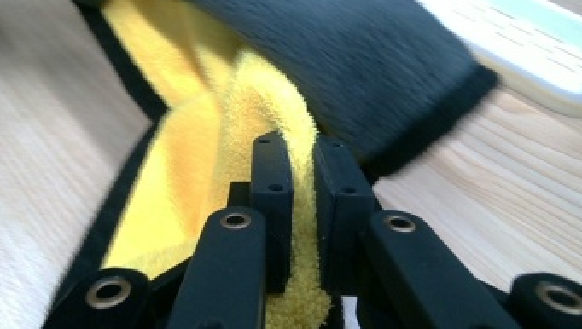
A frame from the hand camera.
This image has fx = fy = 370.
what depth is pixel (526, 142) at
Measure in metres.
0.202
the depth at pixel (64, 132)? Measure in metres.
0.159
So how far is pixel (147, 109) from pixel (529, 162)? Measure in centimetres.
18.8
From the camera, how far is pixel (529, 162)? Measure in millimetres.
193
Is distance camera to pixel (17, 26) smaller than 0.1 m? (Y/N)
N
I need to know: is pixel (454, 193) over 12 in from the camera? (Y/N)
N
